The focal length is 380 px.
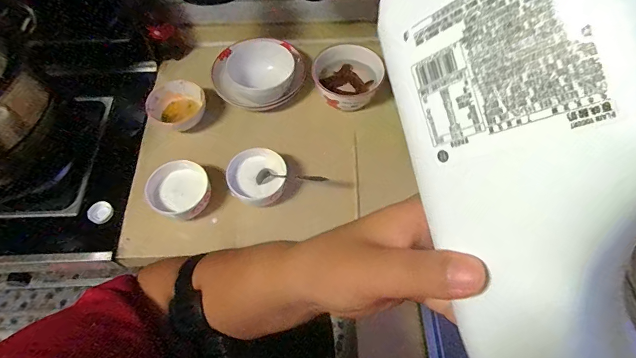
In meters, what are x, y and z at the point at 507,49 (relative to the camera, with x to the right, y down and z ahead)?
(0.070, -0.048, 0.140)

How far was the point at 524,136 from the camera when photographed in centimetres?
14.1

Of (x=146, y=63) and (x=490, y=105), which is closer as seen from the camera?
(x=490, y=105)

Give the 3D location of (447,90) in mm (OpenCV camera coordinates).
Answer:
(55, -38, 159)

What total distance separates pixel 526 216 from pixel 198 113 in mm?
686

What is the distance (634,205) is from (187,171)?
63.0 cm

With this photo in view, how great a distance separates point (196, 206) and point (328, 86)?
0.36 m

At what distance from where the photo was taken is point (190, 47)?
0.88 meters

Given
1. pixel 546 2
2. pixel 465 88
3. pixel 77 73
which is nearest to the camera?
pixel 546 2

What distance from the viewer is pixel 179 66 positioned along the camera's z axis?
89.4 centimetres

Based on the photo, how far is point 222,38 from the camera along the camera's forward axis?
2.923 feet

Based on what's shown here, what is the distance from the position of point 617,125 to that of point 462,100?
53mm

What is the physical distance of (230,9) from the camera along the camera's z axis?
0.84 m

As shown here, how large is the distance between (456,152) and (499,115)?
0.02 metres

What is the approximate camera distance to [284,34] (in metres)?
0.91

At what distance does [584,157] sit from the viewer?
13.0 cm

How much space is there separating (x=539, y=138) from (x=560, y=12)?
42mm

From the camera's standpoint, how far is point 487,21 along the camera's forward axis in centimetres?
14.3

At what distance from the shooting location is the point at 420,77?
0.17 m

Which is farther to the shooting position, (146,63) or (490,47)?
(146,63)

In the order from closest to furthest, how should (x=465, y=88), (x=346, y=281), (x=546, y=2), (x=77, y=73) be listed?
(x=546, y=2), (x=465, y=88), (x=346, y=281), (x=77, y=73)

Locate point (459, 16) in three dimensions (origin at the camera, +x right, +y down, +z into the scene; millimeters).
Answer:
(57, -65, 151)

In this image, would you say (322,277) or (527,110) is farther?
(322,277)
